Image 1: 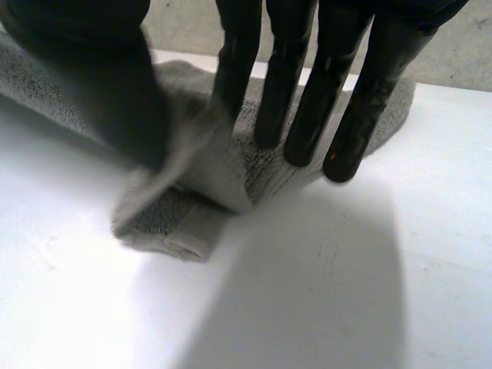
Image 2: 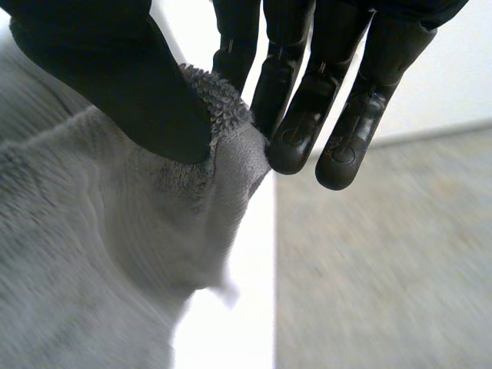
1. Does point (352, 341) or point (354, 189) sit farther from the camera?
point (354, 189)
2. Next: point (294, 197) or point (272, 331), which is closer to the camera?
point (272, 331)
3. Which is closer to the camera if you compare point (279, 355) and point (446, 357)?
point (446, 357)
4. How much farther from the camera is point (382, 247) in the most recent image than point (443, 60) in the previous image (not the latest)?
11.5 centimeters
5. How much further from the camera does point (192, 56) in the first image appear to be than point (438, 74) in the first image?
about 14.4 centimeters
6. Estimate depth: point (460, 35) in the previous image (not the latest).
about 52.0 centimeters
